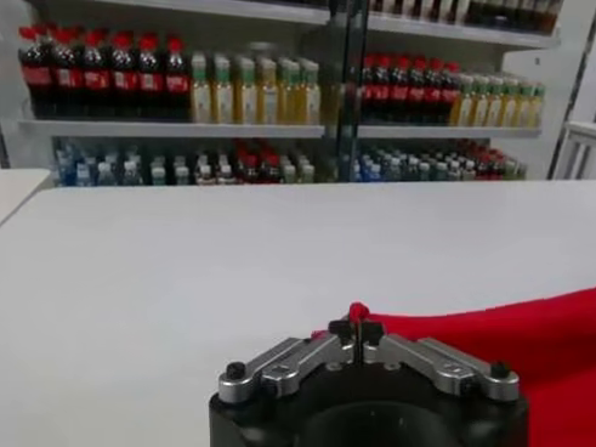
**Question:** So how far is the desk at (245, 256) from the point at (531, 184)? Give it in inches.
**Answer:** 21.3 in

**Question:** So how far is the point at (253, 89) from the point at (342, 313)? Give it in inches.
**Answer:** 44.2 in

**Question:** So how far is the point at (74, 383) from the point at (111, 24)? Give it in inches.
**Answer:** 58.3 in

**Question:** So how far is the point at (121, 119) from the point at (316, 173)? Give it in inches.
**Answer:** 26.7 in

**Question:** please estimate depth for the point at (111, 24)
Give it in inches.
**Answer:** 55.7 in

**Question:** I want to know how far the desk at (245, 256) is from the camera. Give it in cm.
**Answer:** 39.8 cm

